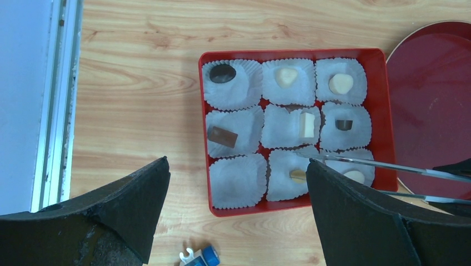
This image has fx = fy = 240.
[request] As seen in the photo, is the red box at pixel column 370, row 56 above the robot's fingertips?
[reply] yes
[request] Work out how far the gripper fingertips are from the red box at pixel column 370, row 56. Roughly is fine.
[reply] about 12 in
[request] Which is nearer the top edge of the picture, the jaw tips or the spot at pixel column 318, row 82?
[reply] the spot at pixel column 318, row 82
